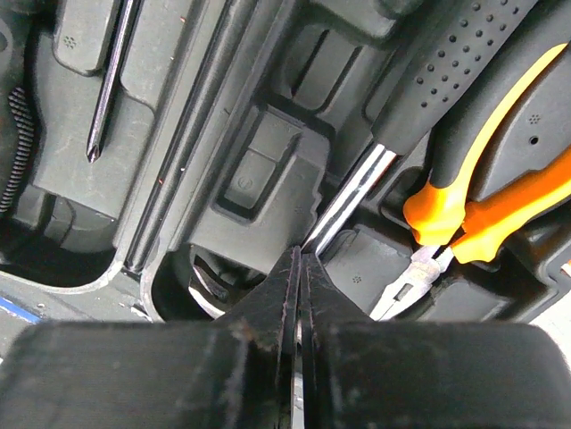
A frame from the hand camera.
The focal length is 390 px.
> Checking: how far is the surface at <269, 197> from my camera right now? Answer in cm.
Depth: 14.0 centimeters.
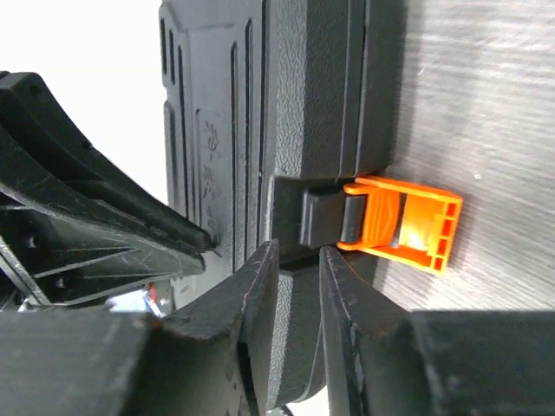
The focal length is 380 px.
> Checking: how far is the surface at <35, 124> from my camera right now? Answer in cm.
Depth: 17.6 centimeters.
